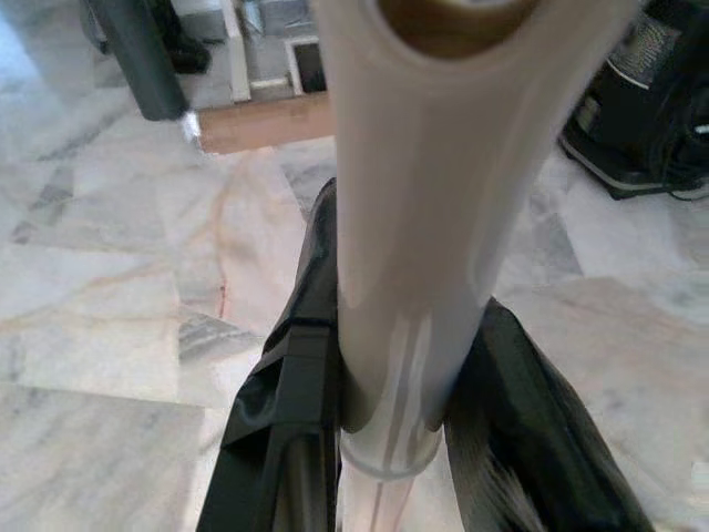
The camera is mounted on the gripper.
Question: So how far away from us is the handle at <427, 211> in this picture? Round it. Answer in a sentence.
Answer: The handle at <427, 211> appears at a camera distance of 6 cm.

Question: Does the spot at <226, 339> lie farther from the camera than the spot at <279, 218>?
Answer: No.

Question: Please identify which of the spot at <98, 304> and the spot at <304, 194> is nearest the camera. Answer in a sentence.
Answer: Between the spot at <98, 304> and the spot at <304, 194>, the lens is nearest to the spot at <98, 304>.

